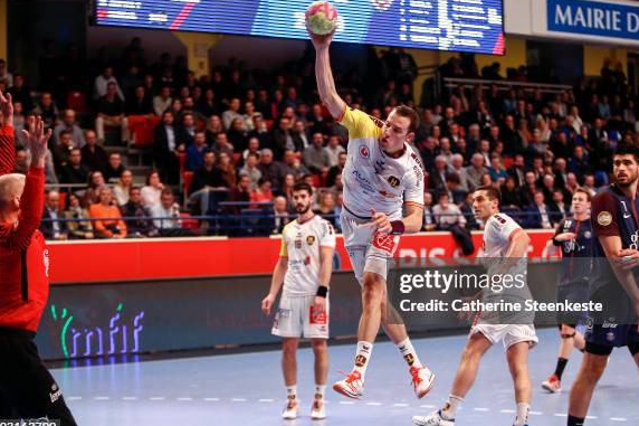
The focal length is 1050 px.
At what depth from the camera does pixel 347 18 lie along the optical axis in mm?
17362

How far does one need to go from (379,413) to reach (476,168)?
470 inches

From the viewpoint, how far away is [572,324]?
483 inches

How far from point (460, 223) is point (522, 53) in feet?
40.0

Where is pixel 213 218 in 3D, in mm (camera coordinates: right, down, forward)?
(-1682, 89, 16759)

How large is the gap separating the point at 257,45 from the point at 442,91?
471cm

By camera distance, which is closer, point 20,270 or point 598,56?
point 20,270

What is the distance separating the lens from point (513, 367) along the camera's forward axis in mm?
9145

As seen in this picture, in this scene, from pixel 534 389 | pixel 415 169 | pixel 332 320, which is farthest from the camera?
pixel 332 320

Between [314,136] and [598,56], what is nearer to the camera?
[314,136]

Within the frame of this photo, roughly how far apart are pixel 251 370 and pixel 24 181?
25.9 ft

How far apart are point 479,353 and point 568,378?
4.65m

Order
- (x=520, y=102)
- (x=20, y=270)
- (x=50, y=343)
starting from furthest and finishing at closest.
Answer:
(x=520, y=102) → (x=50, y=343) → (x=20, y=270)

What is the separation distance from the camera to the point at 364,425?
10096 millimetres

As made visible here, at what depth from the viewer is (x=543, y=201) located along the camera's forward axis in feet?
74.7

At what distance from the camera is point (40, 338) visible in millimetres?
14502

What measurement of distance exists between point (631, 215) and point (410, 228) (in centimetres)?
158

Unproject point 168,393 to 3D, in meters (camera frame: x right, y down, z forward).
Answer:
(-1.76, 2.09, 12.22)

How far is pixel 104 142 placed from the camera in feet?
65.3

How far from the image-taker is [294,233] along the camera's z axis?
1141 centimetres

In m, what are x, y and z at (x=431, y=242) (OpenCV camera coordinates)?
(2.07, 0.54, 19.38)

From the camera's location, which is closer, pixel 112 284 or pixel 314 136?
pixel 112 284

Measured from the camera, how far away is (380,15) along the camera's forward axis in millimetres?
17719
